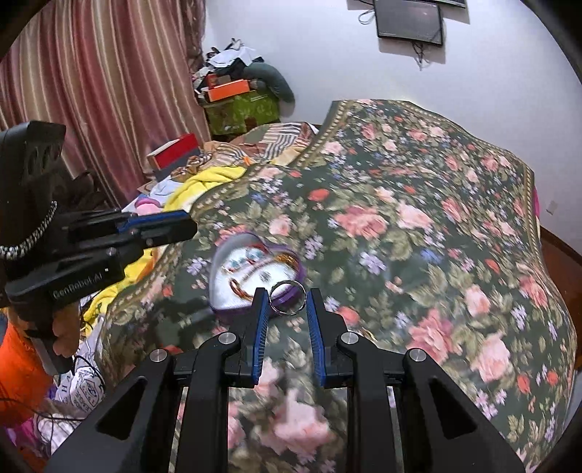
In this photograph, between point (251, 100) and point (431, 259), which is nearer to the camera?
point (431, 259)

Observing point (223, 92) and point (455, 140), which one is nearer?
point (455, 140)

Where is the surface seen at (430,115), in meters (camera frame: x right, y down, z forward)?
(0.512, -0.435, 0.567)

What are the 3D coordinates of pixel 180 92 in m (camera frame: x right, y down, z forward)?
(-0.825, -1.183, 1.365)

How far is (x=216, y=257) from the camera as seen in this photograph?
0.24 m

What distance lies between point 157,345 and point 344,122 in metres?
0.68

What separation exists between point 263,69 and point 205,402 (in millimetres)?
1728

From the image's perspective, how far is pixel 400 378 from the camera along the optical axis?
0.06m

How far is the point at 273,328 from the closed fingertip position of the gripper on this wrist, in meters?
0.09

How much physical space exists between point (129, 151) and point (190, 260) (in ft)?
5.20

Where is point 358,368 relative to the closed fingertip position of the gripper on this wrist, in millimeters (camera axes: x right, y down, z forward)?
(23, 5, -68)

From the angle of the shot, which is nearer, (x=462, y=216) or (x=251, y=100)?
(x=462, y=216)

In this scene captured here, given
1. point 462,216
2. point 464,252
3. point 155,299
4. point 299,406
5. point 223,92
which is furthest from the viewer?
point 223,92

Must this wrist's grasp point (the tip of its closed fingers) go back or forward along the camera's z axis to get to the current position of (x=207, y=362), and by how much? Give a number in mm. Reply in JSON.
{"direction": "back", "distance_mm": 65}

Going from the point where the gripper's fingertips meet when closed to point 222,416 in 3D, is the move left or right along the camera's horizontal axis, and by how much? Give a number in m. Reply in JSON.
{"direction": "left", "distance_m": 0.019}

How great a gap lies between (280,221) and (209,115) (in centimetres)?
166.4

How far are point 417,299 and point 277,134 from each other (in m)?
1.05

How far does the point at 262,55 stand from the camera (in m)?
1.34

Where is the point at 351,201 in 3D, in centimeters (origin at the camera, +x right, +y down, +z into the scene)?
(9.0, -5.2, 28.4)

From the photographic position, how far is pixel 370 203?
11.01 inches

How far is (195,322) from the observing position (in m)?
0.21

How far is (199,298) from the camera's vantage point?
23.4 cm

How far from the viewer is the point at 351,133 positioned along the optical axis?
556mm

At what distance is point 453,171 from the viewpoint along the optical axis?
17.54 inches

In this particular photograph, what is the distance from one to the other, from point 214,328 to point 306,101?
1732 millimetres

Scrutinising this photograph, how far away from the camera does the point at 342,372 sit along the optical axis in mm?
64

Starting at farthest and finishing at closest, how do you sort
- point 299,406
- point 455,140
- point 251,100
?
point 251,100
point 455,140
point 299,406
